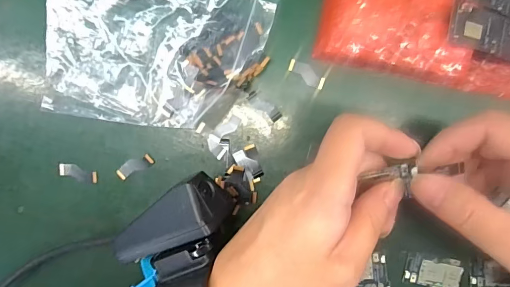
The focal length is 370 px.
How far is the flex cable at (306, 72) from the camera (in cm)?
24.9
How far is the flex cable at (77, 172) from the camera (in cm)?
26.0
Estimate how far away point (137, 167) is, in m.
0.257
